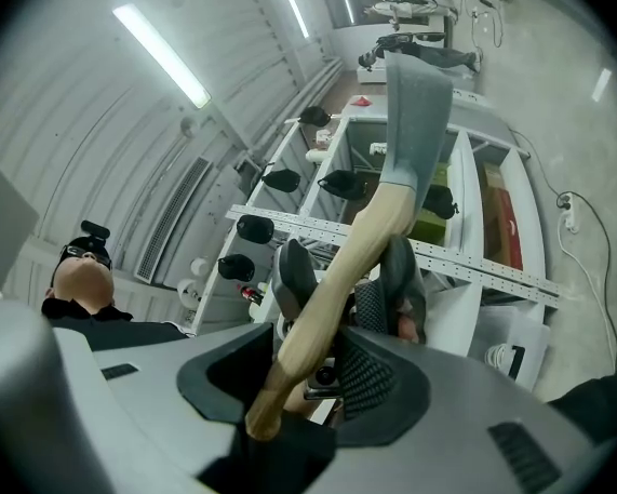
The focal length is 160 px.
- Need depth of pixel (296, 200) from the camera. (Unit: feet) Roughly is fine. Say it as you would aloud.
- five feet
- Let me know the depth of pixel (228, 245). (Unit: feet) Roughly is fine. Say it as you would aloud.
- three feet
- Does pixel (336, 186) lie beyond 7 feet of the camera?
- no
